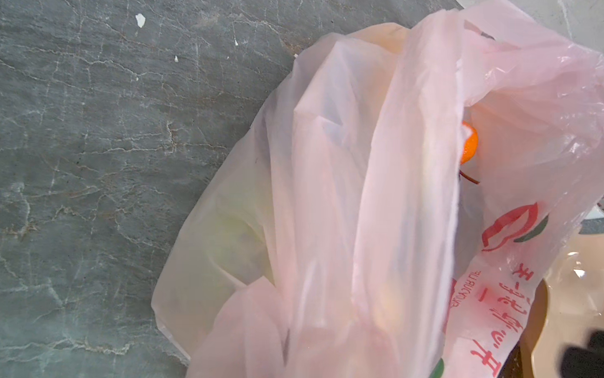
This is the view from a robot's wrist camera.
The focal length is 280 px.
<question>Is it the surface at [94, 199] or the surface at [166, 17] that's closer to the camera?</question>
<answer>the surface at [94, 199]</answer>
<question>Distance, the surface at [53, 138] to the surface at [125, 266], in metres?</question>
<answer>roughly 0.081 m</answer>
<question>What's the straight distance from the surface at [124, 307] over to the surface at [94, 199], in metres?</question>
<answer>roughly 0.061 m</answer>
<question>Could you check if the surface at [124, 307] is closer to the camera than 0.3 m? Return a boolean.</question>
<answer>true</answer>
